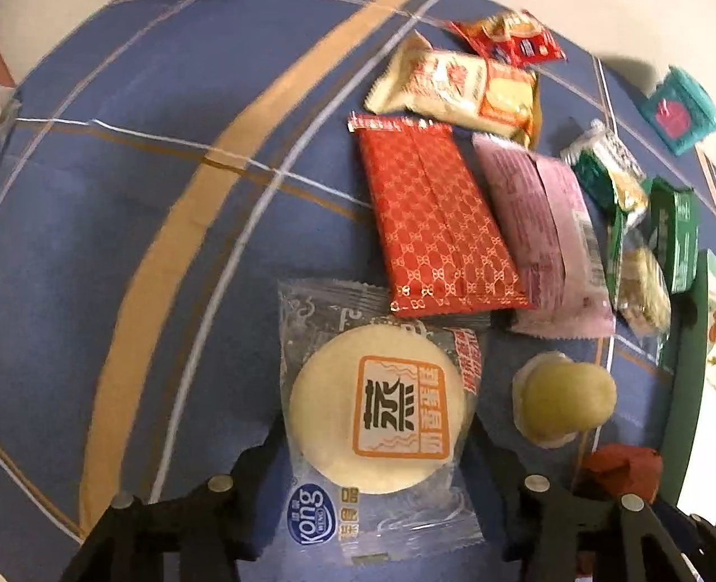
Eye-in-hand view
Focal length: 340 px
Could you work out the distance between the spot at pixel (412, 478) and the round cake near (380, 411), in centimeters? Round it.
2 centimeters
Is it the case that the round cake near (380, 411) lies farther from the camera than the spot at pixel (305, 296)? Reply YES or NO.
NO
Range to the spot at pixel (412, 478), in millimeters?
79 millimeters
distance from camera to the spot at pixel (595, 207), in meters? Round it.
0.19 meters
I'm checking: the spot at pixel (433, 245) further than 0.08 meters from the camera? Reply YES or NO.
YES
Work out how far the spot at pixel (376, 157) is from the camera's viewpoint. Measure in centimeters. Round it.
16 centimeters
